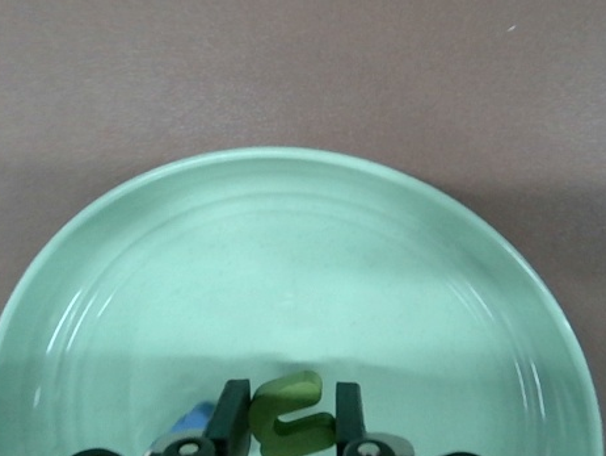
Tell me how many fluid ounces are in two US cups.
Two US cups hold 16 US fluid ounces.

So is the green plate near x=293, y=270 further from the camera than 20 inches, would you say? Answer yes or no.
No

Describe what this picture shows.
A gripper with dark fingers holds a green S-shaped piece over a pale green plate on a brown surface, with part of a blue object visible beside the fingers.

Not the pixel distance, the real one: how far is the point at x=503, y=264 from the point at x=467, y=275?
0.6 inches

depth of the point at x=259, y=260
6.9 inches

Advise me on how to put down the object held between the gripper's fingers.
Lower it close to the surface below, then open the fingers slowly so it doesn't drop or tip.

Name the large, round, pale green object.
A plate

